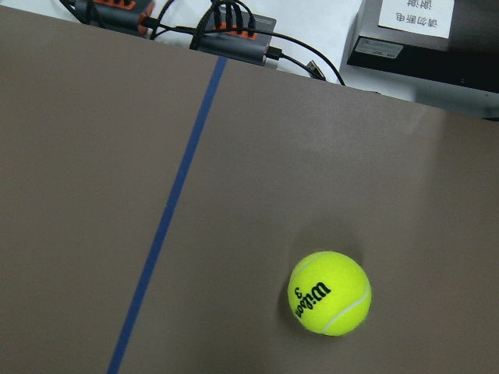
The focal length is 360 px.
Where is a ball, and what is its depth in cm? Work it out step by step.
Location: (330, 287)
Opposite edges: (288, 284), (370, 302)
Span in pixels = √((370 − 288)² + (302 − 284)²) = 84 px
Physical span ≈ 6.5 cm
Depth = focal length × physical span ÷ span in pixels = 360 × 6.5 ÷ 84 = 27.9 cm
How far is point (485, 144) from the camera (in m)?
0.350
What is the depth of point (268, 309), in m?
0.338
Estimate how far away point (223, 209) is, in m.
0.355
